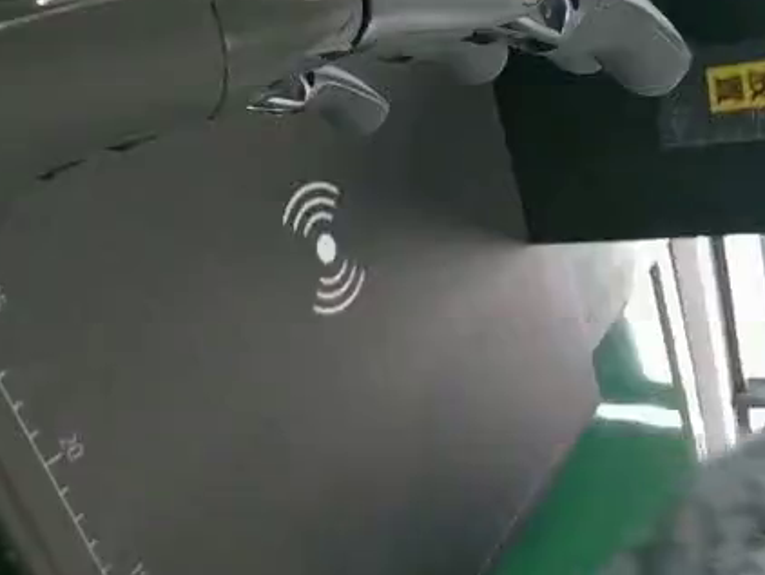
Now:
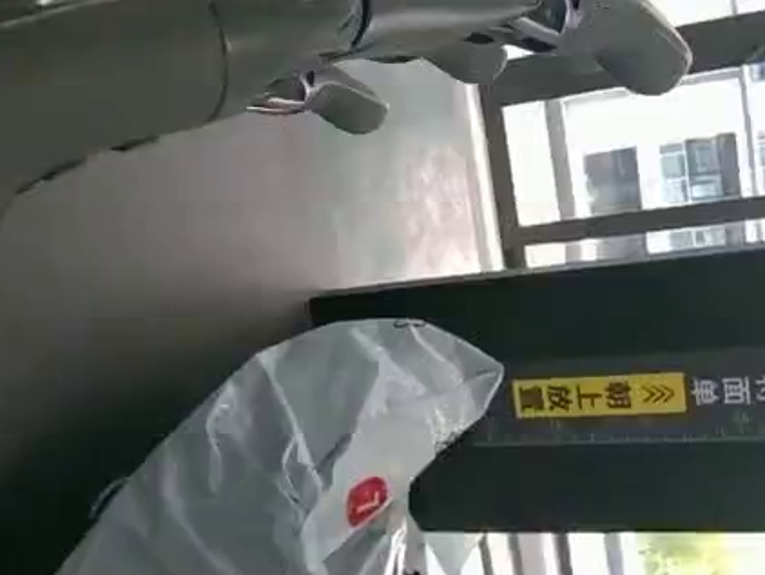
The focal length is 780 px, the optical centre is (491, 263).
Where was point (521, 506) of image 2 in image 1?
[722, 211]
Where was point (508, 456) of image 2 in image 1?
[702, 156]
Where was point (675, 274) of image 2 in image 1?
out of view
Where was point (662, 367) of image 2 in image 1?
out of view
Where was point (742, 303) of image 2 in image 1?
out of view
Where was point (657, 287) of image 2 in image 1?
out of view
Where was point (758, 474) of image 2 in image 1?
out of view
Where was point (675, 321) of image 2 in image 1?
out of view
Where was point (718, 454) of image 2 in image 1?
out of view
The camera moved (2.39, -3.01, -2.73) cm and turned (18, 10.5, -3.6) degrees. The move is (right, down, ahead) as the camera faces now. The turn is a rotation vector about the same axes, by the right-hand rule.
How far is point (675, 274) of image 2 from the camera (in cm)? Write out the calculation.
Same point in image 1: out of view, so can't triangulate
Depth ≈ 39.3 cm
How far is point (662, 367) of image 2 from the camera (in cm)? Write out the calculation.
Same point in image 1: out of view, so can't triangulate
Depth ≈ 39.8 cm
